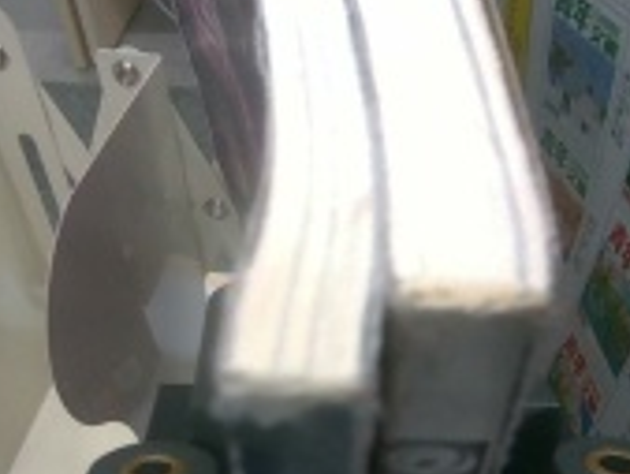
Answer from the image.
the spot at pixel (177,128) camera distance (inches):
10.6
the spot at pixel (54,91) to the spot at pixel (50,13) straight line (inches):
13.0
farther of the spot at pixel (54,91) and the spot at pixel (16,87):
spot at pixel (54,91)
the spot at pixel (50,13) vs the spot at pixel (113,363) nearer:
spot at pixel (113,363)
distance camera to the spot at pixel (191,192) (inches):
11.3
